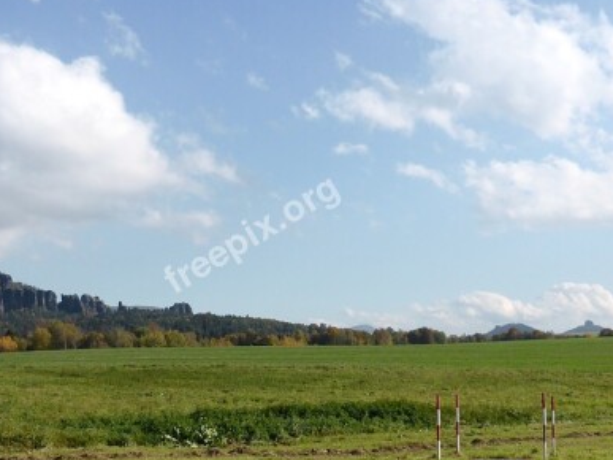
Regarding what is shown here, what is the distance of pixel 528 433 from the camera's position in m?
23.9

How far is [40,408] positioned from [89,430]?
5.37 m

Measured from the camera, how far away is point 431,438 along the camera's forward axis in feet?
75.1

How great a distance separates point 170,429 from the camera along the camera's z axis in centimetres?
2394

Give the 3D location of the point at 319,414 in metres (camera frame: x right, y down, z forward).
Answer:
(0.39, 5.77, 26.83)

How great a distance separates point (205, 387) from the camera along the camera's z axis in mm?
39836

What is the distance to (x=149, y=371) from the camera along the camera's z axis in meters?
49.7

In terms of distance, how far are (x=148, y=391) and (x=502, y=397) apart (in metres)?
15.3

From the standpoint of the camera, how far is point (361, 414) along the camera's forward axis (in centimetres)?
2746

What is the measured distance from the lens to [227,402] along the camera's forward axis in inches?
1230

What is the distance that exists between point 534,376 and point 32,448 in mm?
31176

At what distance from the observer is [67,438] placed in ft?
72.8

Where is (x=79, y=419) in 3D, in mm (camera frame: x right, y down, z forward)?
(-6554, 5499, 24792)

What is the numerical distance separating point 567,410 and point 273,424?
1159 cm

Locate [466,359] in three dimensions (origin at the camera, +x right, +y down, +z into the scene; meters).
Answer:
(13.23, 10.79, 71.96)

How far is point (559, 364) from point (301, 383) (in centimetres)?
2652

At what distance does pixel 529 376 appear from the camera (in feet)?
151
